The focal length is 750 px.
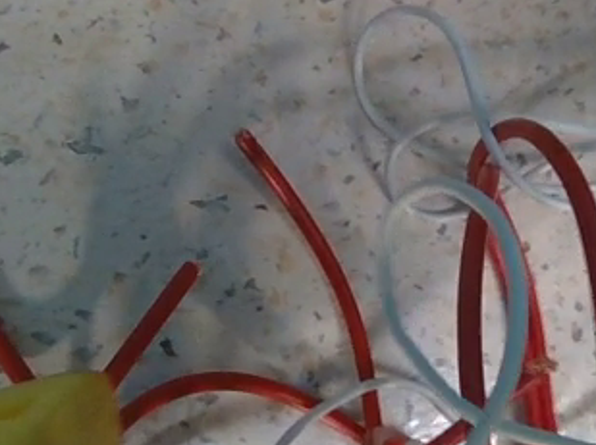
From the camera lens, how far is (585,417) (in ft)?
0.526

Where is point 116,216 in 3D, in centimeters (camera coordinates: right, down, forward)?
(-3.1, -0.1, 13.3)

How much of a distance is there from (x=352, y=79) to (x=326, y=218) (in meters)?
0.027

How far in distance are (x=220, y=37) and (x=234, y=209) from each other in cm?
3.1

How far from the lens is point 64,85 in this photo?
13.1 cm

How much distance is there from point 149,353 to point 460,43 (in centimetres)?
8.5

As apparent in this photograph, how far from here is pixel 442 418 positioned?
5.95 inches

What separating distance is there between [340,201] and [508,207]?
0.037 meters

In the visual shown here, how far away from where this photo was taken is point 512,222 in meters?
0.151

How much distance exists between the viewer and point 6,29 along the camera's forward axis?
128 mm

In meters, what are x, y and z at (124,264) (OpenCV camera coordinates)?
(-0.029, 0.007, 0.134)

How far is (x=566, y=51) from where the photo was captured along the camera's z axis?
0.158 metres

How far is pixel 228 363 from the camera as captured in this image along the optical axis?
13.9 cm

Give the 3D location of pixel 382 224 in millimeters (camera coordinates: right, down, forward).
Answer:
(17, 0, 146)

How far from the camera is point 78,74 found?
0.430ft

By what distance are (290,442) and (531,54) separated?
9.2 centimetres

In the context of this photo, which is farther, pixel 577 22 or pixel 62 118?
pixel 577 22

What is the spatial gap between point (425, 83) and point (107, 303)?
73 mm

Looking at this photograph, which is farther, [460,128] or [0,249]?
[460,128]

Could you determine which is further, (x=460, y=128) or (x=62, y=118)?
(x=460, y=128)

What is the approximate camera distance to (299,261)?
143 mm
